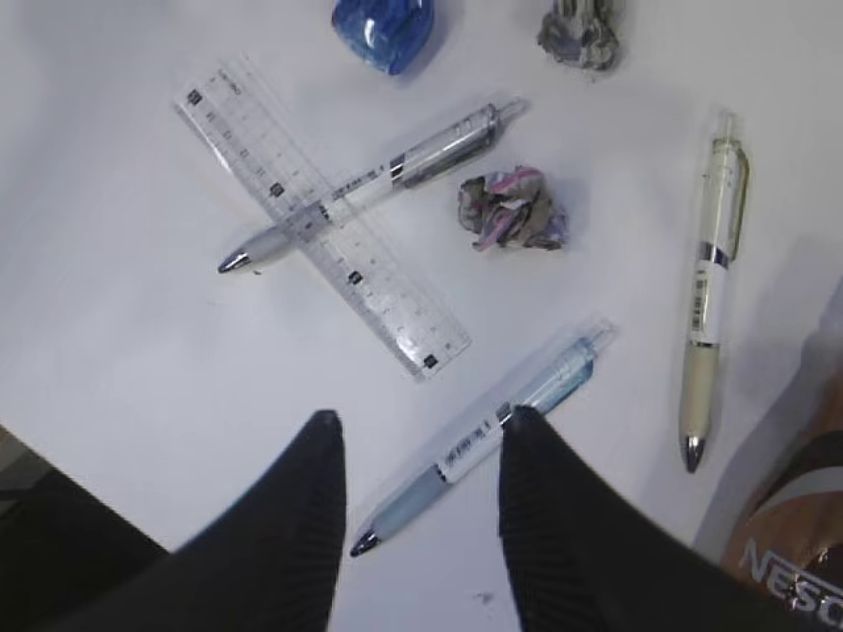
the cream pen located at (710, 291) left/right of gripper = right
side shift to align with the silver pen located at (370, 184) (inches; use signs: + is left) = +0.7
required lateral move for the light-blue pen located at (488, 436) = right
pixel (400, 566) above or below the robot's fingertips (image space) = below
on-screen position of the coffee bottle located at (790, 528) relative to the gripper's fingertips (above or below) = below
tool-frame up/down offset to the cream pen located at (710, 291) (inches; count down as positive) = +1.4
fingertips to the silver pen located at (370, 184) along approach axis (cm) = 17.3
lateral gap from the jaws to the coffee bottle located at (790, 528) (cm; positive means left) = -13.5
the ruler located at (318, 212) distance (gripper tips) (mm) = 175
